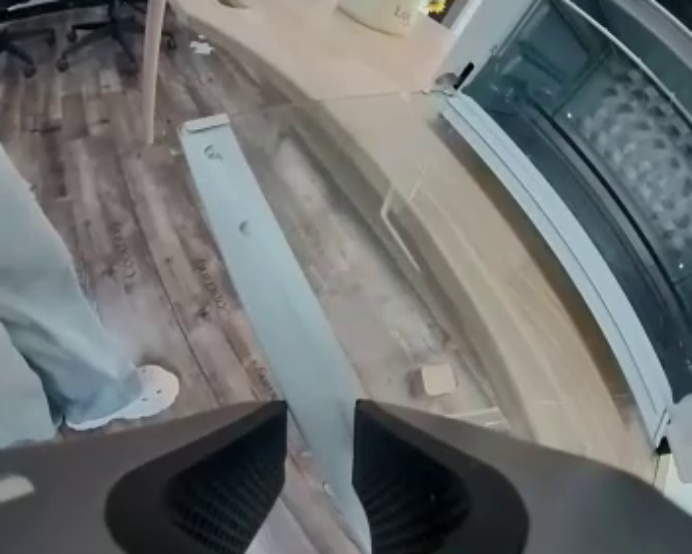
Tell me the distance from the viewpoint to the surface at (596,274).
I'd estimate 7.3 inches.
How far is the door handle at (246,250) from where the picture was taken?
5.1 inches.
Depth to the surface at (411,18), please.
Looks like 14.3 inches.
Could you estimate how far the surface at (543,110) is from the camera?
12.7 inches.
